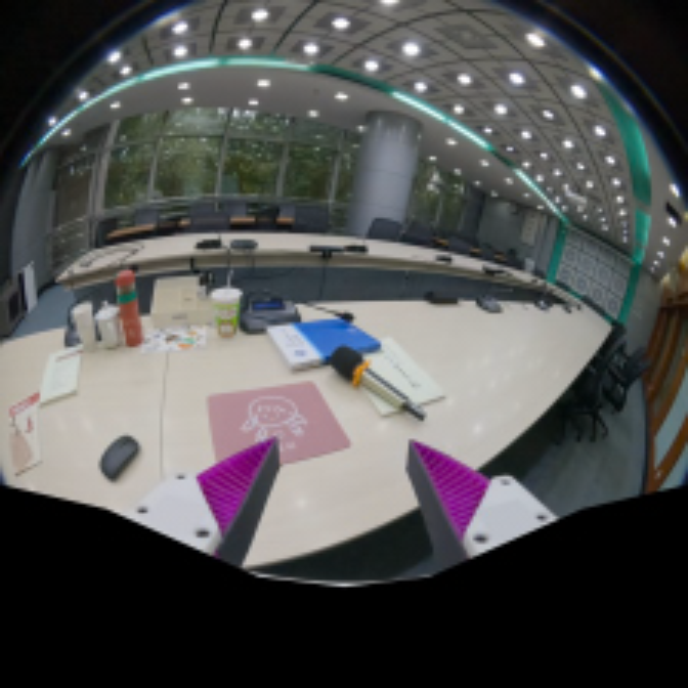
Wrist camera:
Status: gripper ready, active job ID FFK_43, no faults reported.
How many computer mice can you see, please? One computer mouse
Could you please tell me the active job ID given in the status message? The active job ID is FFK_43.
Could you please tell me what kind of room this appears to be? A conference or meeting room
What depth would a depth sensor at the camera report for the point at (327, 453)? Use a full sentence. The z-distance from the camera to the point at (327, 453) is 0.478 meters.
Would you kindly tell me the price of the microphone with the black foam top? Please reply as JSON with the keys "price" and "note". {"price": null, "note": "The photo doesn't show what the microphone cost, so I can't tell."}
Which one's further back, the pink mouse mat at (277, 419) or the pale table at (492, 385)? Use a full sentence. Seen from the camera, of the pink mouse mat at (277, 419) and the pale table at (492, 385) the further one is the pale table.
